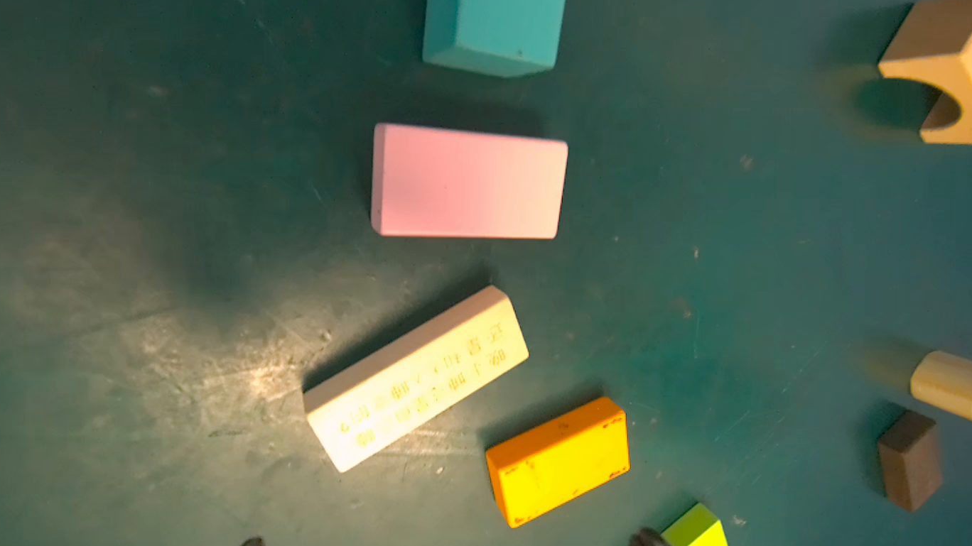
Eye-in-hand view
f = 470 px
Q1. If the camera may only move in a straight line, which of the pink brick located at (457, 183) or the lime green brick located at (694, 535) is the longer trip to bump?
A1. the lime green brick

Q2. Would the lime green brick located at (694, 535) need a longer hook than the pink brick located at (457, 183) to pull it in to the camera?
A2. yes

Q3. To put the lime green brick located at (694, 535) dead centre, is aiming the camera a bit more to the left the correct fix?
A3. no

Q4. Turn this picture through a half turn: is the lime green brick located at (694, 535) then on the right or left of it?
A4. left

